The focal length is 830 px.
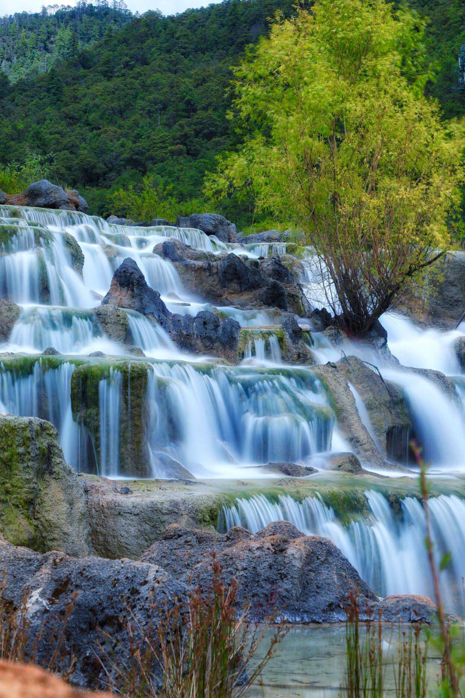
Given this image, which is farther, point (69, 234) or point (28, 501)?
point (69, 234)

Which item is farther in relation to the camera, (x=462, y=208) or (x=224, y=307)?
(x=462, y=208)

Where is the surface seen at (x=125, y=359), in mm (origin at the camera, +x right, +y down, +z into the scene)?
(-1570, 157, 12161)

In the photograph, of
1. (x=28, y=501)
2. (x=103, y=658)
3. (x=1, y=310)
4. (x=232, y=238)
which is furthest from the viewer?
(x=232, y=238)

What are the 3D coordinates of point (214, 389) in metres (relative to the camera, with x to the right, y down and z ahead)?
(-0.28, 0.64, 12.98)

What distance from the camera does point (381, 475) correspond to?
12.8m

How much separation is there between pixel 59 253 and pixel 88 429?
30.5ft

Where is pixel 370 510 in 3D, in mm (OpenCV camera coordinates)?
(1664, 1946, 9975)

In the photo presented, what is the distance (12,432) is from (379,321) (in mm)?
13927

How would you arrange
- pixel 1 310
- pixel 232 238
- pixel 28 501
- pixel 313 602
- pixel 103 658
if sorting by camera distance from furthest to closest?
pixel 232 238 > pixel 1 310 > pixel 28 501 > pixel 313 602 > pixel 103 658

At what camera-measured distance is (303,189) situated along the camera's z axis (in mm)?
18594

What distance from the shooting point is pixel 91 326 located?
51.1 feet

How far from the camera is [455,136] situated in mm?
18530

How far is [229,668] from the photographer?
4.13m

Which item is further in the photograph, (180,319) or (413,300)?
(413,300)

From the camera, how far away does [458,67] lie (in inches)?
1928

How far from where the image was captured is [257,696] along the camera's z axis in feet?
14.9

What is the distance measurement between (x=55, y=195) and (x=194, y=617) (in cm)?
2466

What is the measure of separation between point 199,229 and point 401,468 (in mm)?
16189

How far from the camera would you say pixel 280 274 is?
22.2 meters

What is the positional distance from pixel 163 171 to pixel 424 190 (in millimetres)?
33338

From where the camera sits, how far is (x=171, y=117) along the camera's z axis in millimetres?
57208

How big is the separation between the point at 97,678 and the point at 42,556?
3.91 feet
